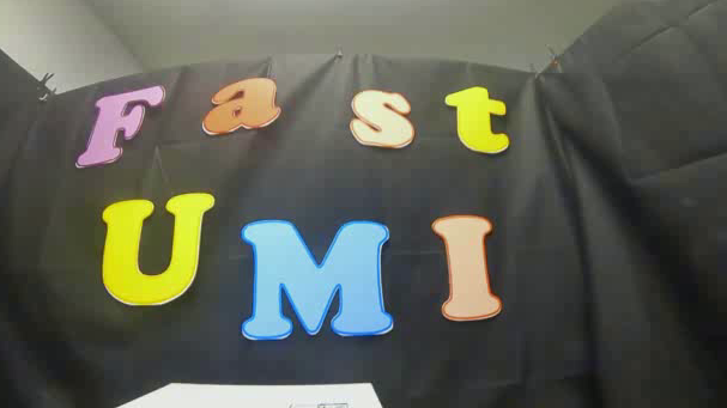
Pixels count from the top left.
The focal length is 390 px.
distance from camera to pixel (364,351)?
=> The camera is separated from pixel (364,351) by 0.807 m.
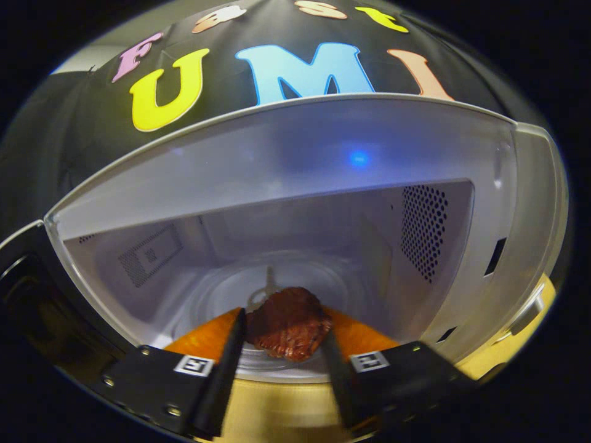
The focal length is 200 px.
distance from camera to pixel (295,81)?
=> The camera is separated from pixel (295,81) by 0.374 m.
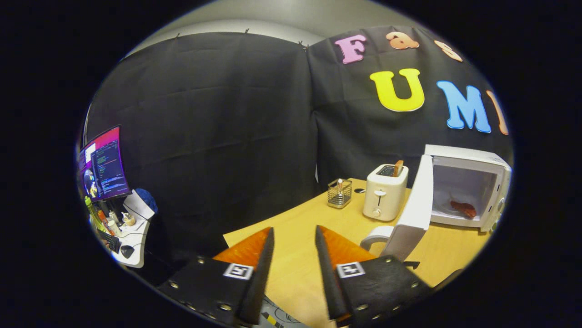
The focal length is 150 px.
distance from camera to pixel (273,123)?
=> The camera is separated from pixel (273,123) by 0.808 m.
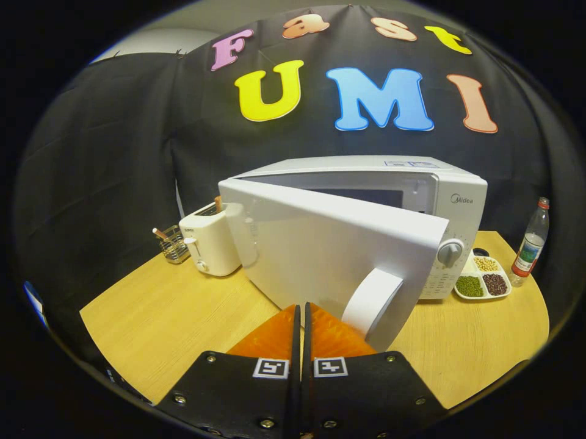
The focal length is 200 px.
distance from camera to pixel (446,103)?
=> The camera is separated from pixel (446,103) by 0.391 m.
